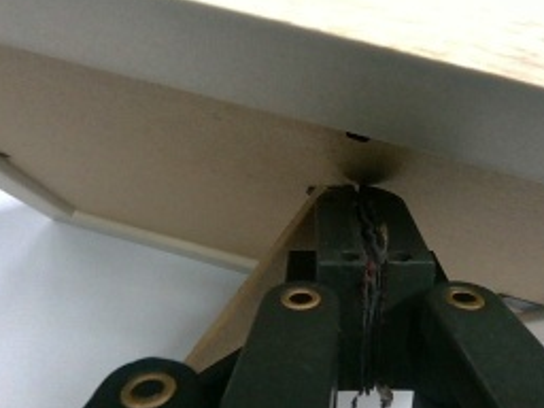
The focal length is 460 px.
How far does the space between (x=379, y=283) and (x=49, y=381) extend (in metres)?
0.18

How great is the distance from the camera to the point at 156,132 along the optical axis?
0.12 meters

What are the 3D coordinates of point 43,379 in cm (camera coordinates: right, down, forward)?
(-9.9, 7.6, 20.8)

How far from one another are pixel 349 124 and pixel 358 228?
1.00 inches

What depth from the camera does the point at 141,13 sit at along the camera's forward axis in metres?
0.06

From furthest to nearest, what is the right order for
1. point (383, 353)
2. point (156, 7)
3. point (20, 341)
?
point (20, 341)
point (383, 353)
point (156, 7)

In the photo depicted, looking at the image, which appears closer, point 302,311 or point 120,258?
point 302,311

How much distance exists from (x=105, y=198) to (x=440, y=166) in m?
0.17

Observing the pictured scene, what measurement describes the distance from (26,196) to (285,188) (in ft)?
0.49

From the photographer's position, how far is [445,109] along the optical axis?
0.06 m

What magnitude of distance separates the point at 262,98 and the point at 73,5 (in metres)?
0.03

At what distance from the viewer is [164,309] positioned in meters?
0.23

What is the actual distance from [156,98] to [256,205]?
0.08 metres

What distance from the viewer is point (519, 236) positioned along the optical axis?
0.14m

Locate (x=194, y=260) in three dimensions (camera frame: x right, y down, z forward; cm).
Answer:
(-4.1, 3.0, 25.0)

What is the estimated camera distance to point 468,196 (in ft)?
0.34

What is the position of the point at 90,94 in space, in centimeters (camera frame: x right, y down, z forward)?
(-4.0, -2.4, 10.7)

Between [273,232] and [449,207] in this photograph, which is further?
[273,232]

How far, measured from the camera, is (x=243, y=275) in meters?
0.25

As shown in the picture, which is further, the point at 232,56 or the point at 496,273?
the point at 496,273

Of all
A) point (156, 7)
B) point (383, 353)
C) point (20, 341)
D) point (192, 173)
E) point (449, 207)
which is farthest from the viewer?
point (20, 341)

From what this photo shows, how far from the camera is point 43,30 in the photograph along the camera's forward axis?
73 millimetres

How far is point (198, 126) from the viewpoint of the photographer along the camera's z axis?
0.355 feet
